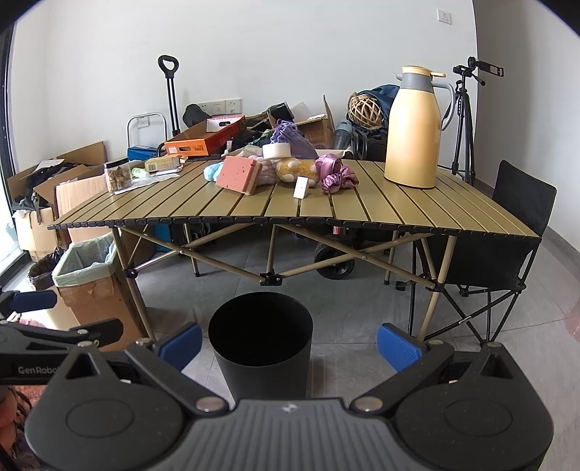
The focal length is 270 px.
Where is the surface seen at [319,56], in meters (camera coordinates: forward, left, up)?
(1.120, -0.150, 1.088)

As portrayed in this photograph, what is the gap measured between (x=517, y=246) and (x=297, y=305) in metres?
0.676

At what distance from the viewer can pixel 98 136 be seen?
1.348 meters

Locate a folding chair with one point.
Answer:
[527, 196]

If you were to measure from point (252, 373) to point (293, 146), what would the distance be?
46.8 centimetres

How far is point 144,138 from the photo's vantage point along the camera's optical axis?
1381 mm

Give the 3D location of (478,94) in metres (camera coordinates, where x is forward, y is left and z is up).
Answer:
(1.101, -1.140, 1.021)

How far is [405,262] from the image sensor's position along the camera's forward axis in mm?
1232

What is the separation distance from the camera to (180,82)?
3.982ft

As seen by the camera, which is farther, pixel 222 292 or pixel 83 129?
pixel 83 129

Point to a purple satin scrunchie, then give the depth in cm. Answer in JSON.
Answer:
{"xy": [335, 175], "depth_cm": 52.4}

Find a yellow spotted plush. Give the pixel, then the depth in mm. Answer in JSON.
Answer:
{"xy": [295, 169], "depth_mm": 554}

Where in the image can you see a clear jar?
(118, 176)

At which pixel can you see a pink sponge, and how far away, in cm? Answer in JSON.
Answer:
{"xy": [237, 175], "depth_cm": 52.7}

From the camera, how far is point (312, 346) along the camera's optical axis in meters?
0.830

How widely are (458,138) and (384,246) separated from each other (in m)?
1.004

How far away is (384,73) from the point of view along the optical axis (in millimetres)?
1133

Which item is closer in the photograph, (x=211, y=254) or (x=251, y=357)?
(x=251, y=357)

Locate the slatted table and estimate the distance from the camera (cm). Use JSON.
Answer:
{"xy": [381, 207], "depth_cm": 48.3}

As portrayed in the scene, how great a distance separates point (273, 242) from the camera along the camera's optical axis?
679mm

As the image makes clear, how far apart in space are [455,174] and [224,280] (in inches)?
49.06

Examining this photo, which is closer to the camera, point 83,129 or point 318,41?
point 318,41

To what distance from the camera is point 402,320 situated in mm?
907
